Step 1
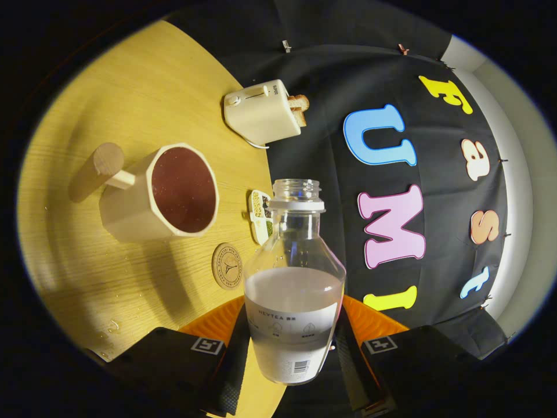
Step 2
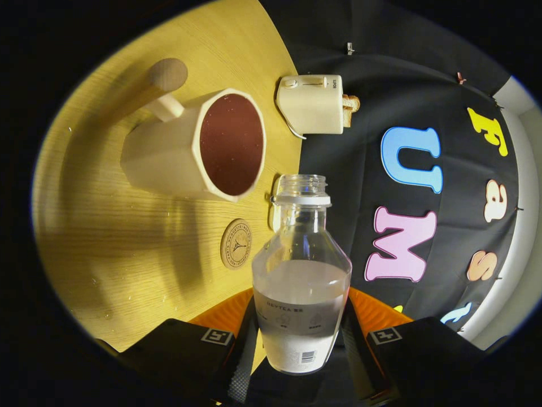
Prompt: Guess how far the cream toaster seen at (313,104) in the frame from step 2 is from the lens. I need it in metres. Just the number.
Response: 0.361

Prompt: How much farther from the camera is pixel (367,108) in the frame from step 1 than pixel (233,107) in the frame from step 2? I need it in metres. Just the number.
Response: 0.574

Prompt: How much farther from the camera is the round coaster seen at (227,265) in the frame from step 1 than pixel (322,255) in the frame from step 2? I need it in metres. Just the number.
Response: 0.188

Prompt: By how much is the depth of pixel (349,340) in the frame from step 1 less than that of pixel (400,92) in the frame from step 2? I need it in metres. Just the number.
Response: 0.512

